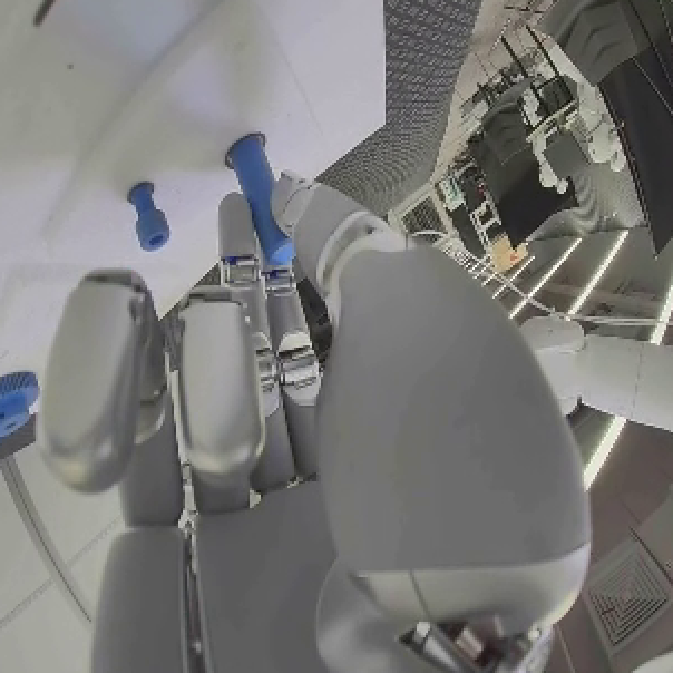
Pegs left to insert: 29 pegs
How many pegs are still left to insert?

29 pegs

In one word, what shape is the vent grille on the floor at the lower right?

Square

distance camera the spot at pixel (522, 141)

Roughly 1.476 m.

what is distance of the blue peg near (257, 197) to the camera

Roughly 0.120 m.

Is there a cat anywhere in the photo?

No, there's no cat.

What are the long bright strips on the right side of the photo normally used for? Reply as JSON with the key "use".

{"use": "lighting a room"}

